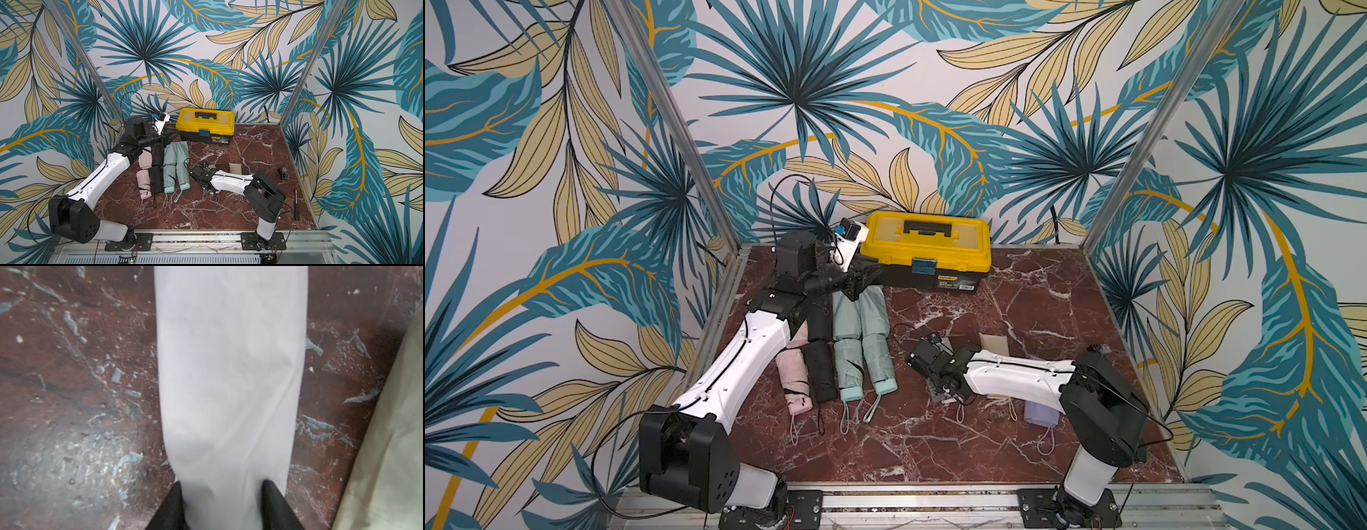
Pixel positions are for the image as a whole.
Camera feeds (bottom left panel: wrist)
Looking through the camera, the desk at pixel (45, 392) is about 9.9 centimetres away.
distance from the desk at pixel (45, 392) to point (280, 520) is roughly 11.9 centimetres
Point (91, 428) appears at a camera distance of 10.5 centimetres.
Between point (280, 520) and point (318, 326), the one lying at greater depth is point (318, 326).
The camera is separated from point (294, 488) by 13.2 centimetres.
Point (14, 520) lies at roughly 10.5 centimetres from the camera.
